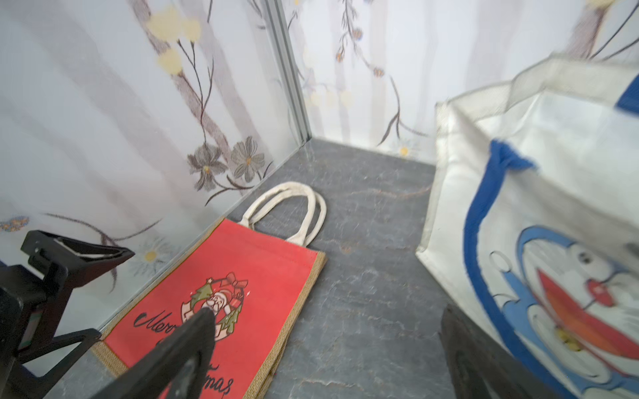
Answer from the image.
The white tote @ <453, 214> lies at a distance from pixel <167, 81> of about 21 inches.
Measured from the camera, the farther of the white tote @ <453, 214> and pixel <357, 220> is pixel <357, 220>.
From the lens, pixel <83, 262> is about 9 inches away.
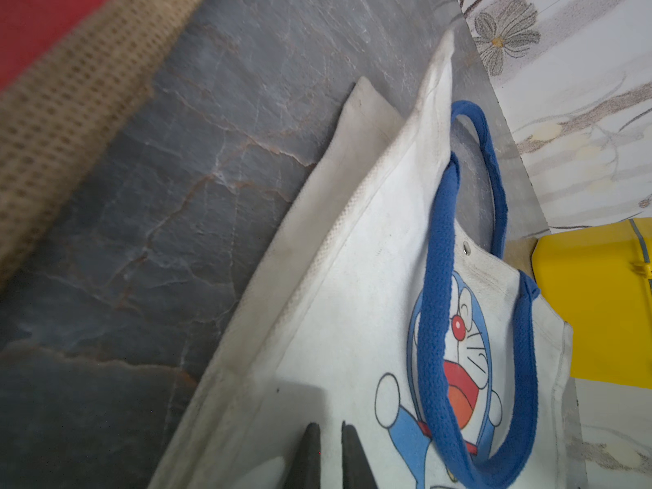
The closed yellow box @ <606, 305> lies at a distance from pixel <223, 233> of about 19 inches.
Measured from the camera, the farther of pixel <483, 223> and the closed yellow box @ <606, 305> is the closed yellow box @ <606, 305>.
From the lens, pixel <524, 414> is about 7 inches away.
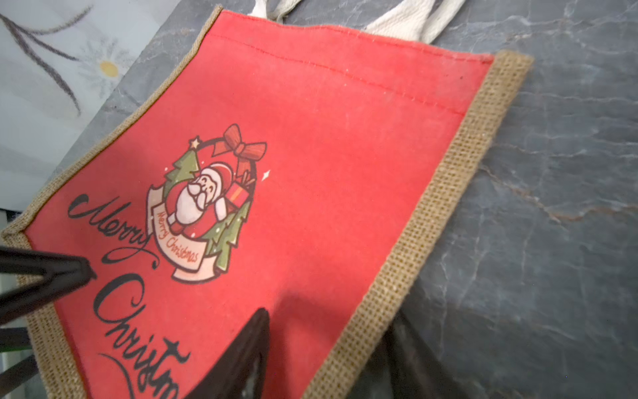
The red cloth @ <328, 138> lies at a distance from pixel <245, 314> of about 4 inches.
Measured from the camera, the farther of pixel <335, 49> and the red cloth @ <328, 138> is pixel <335, 49>.
From the lens, pixel <114, 77> is about 14 inches away.
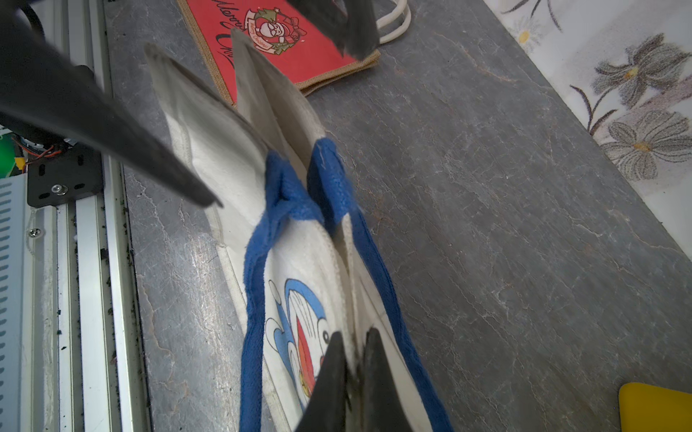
The flat red Santa-print bag @ <285, 40> lies at a distance from pixel <236, 365> of about 17 inches.
Measured from the camera, the farther of pixel <426, 36> and the flat red Santa-print bag @ <285, 40> is pixel <426, 36>.
From the lens, pixel <634, 312> is about 13 inches away.
